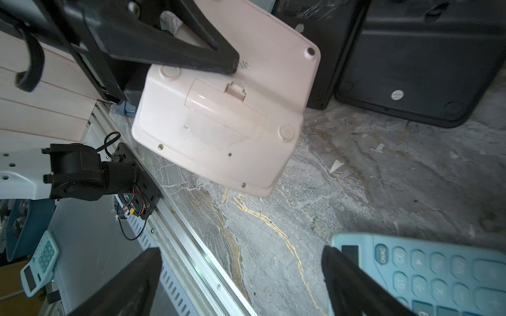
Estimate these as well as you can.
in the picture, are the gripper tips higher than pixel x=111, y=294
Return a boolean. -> True.
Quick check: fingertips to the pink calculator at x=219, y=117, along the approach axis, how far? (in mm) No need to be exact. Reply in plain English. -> Along the gripper's pointing direction, the pink calculator at x=219, y=117 lies ahead of the fingertips by 52 mm.
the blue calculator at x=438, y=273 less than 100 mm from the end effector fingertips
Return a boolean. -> False
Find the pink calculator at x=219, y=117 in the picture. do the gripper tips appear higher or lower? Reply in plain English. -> The gripper tips are lower in the picture.
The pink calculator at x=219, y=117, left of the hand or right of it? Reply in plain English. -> To center on the pink calculator at x=219, y=117, the arm must translate left.
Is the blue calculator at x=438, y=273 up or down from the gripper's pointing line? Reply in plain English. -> In the gripper's frame, the vertical direction toward the blue calculator at x=438, y=273 is down.
